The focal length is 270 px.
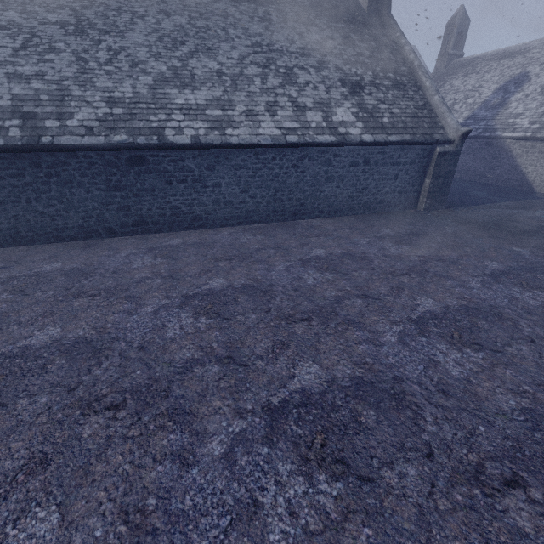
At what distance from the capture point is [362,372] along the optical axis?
4.14 metres

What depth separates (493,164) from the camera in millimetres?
18141

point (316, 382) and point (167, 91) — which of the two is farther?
point (167, 91)

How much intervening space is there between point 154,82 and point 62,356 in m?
9.09

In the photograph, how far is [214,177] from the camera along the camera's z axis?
9.40 m

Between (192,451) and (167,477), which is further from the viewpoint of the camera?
(192,451)

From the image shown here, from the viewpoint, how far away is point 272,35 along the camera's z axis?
36.9 ft

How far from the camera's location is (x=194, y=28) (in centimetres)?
1047

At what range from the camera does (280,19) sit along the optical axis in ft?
38.6

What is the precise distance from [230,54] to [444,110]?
29.7 feet

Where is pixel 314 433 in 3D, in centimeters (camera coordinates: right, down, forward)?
(52, 197, 331)

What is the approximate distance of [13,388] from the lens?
3.88m

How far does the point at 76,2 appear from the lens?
32.3 ft

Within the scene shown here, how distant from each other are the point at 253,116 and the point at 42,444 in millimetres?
9992

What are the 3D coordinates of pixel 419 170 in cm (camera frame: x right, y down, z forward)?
(635, -437, 1171)

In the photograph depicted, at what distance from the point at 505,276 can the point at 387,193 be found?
6106 millimetres

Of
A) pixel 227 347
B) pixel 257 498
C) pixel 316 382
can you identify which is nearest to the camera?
pixel 257 498

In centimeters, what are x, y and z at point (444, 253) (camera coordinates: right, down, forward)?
(515, -54, 809)

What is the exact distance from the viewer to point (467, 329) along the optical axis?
504 cm

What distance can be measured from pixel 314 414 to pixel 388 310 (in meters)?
2.93

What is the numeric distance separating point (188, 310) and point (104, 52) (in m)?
9.74

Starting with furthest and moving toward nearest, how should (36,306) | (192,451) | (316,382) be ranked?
(36,306) > (316,382) > (192,451)

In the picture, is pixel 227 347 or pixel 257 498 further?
pixel 227 347
